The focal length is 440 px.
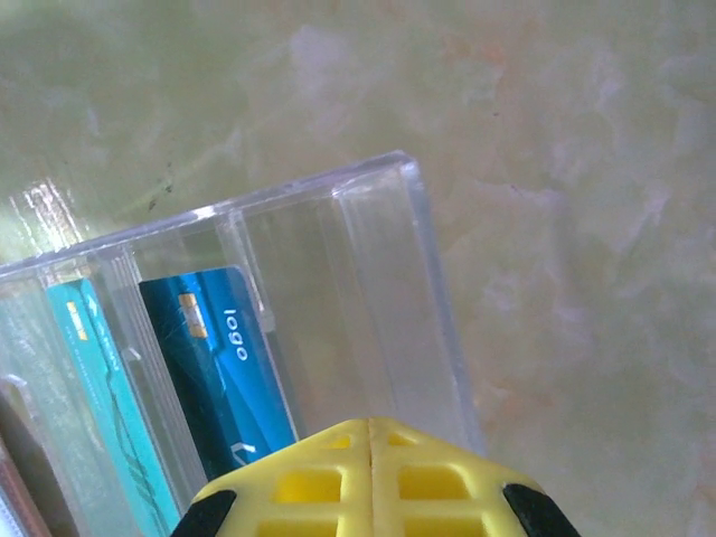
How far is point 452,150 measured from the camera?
5.35 inches

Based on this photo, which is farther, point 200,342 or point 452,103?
point 452,103

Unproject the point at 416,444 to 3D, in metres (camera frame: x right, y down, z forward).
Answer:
(0.010, 0.031, 0.077)

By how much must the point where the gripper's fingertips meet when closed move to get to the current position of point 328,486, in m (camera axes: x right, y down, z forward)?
(-0.007, -0.001, -0.021)

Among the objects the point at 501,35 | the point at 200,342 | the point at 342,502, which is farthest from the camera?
the point at 501,35

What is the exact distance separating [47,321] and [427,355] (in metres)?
0.127

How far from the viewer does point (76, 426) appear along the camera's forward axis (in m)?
0.149

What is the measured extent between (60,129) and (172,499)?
11.4 centimetres

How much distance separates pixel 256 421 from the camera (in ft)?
0.326

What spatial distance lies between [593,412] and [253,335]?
0.407 ft

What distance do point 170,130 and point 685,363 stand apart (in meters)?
0.187

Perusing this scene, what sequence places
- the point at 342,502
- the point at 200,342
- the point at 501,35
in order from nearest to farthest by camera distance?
the point at 342,502 → the point at 200,342 → the point at 501,35

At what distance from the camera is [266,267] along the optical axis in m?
0.141

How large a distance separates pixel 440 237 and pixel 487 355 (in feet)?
0.142

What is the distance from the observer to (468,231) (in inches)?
5.51

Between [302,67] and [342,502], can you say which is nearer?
[342,502]

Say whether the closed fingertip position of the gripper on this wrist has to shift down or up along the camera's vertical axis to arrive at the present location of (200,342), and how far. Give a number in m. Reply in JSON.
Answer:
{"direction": "up", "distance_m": 0.019}

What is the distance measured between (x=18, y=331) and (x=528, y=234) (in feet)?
0.561

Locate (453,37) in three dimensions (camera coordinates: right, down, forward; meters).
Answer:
(0.028, -0.070, 0.131)

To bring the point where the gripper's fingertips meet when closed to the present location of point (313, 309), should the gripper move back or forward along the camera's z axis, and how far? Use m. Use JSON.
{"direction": "forward", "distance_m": 0.050}

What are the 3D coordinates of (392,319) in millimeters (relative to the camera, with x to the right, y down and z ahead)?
(10, 17, 144)

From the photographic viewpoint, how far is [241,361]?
0.096 meters

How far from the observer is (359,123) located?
134 mm

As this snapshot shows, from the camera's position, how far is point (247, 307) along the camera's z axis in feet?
0.304

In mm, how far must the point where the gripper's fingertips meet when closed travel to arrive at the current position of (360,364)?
54

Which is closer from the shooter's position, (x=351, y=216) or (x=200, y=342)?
(x=200, y=342)

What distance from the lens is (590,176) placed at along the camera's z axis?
13.8cm
